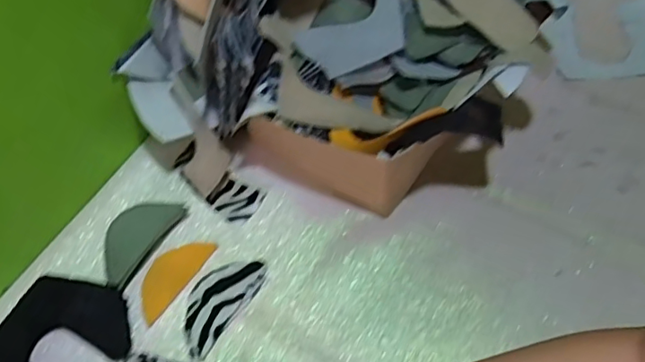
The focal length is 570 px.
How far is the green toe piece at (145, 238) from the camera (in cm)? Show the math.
Edge pixels: (179, 203), (109, 285)
Real size ≈ 11.9 cm
Size in pixels = √((179 − 109)² + (285 − 203)²) = 108 px
Distance = focal length × real size ÷ size in pixels = 570 × 11.9 ÷ 108 = 62.8 cm
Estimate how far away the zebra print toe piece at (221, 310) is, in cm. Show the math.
Edge pixels: (263, 262), (189, 354)
Real size ≈ 12.5 cm
Size in pixels = √((263 − 189)² + (354 − 262)²) = 118 px
Distance = focal length × real size ÷ size in pixels = 570 × 12.5 ÷ 118 = 60.4 cm
